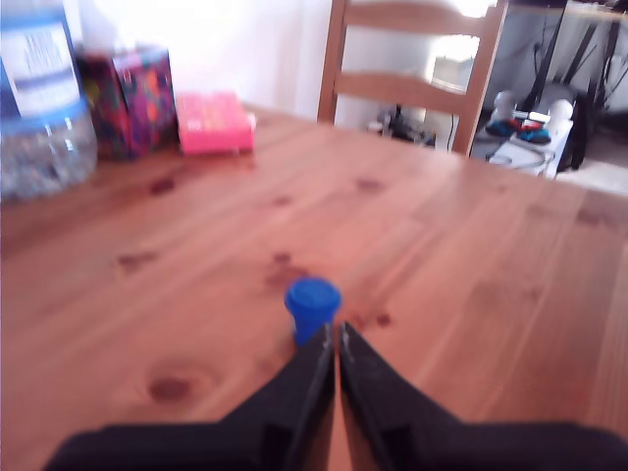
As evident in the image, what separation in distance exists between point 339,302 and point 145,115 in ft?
1.29

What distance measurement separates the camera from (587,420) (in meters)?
0.25

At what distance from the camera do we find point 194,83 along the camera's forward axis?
74.0 cm

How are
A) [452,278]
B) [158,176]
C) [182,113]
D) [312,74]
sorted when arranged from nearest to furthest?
[452,278]
[158,176]
[182,113]
[312,74]

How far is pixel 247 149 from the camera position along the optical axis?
588 mm

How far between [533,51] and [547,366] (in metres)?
2.68

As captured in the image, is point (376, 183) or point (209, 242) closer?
point (209, 242)

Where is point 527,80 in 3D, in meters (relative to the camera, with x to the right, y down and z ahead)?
(1.199, -0.905, 2.539)

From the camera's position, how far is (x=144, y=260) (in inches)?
14.65

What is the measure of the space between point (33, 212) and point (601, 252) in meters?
0.54

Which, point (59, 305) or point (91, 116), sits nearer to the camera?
point (59, 305)

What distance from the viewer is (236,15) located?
2.498 feet

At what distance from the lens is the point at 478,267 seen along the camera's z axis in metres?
0.38

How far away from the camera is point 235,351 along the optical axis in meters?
0.29

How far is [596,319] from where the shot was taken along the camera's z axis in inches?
12.93

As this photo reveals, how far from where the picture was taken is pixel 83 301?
0.33 meters

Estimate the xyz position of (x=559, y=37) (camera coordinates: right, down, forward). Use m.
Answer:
(1.334, -1.111, 2.443)

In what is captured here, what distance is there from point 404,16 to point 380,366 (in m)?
0.88

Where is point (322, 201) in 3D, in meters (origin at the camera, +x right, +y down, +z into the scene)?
(0.006, -0.041, 0.472)

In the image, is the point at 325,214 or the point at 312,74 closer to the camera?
the point at 325,214

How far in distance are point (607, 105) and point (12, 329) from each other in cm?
308.9

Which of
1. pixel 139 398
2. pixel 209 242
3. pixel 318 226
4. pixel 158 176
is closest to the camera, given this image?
pixel 139 398

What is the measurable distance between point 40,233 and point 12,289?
0.08 meters
